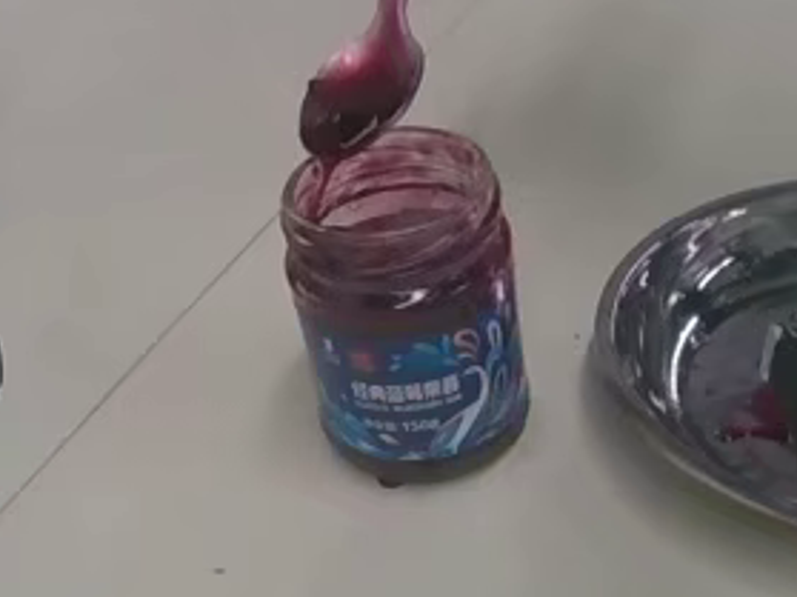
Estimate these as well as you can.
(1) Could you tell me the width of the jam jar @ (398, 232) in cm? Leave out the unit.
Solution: 5
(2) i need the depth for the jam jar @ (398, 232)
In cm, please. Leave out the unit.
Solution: 26
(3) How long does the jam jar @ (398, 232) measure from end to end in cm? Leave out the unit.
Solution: 8
